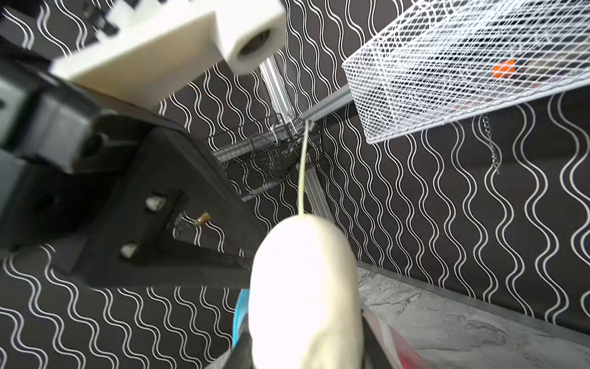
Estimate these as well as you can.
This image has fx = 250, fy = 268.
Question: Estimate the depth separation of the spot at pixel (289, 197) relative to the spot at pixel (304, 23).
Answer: 17.2 centimeters

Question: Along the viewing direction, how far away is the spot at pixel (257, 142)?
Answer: 65.9 centimeters

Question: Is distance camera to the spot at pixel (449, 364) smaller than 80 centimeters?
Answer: Yes

